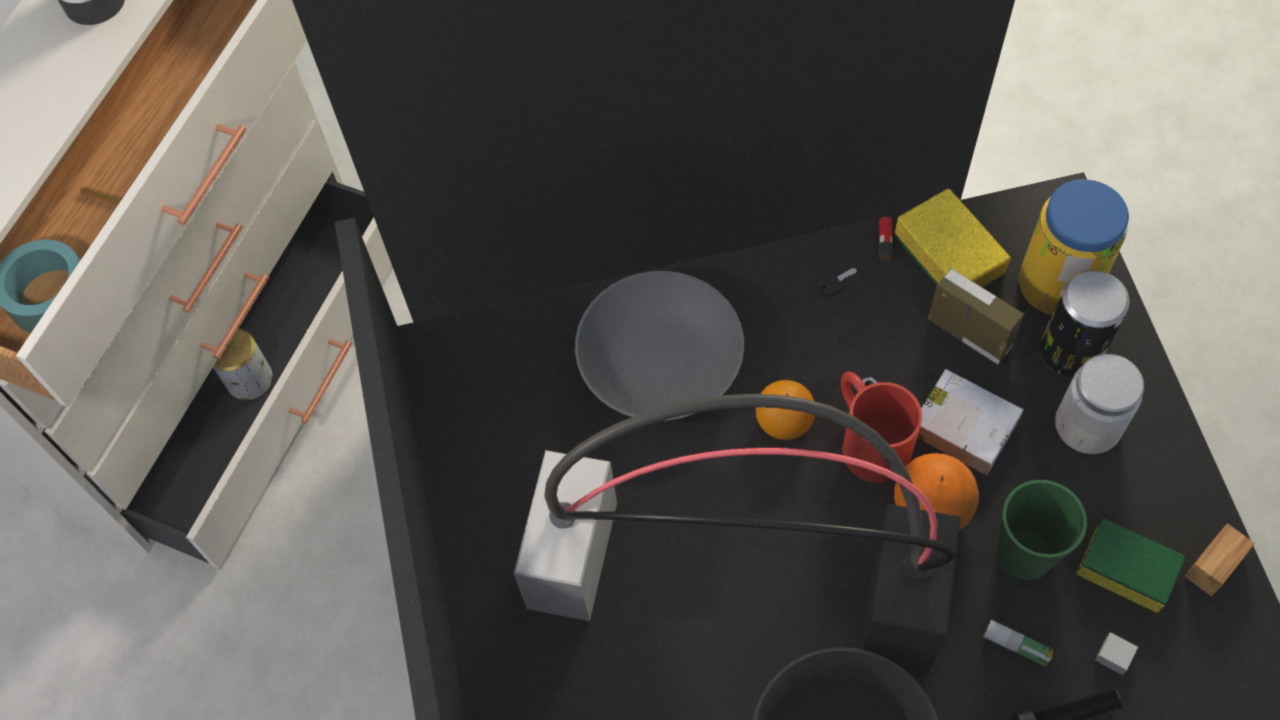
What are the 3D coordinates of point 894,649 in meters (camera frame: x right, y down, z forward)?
(0.236, 0.269, 1.365)

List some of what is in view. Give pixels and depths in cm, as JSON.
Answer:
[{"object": "battery", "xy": [1018, 643], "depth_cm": 142.1}, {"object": "bowl", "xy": [658, 342], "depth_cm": 160.5}]

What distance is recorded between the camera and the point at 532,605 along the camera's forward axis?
1.46m

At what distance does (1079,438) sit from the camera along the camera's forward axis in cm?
150.0

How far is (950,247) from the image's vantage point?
63.16 inches

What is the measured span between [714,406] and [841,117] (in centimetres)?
76.3

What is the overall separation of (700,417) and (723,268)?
0.19m

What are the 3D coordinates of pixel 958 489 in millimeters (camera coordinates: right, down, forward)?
(311, 127, 1437)

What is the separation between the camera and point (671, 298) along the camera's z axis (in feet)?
5.30

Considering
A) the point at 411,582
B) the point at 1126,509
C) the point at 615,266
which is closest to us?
the point at 411,582

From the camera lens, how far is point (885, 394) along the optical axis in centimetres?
149.1

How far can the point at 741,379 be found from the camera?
158.4 centimetres

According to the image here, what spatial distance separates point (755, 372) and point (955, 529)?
0.33m

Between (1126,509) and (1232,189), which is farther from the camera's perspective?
(1232,189)

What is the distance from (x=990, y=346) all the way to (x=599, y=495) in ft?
1.51

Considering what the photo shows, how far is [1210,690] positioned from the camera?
1.41 meters

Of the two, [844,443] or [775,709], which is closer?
[775,709]

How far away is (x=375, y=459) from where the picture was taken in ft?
4.38
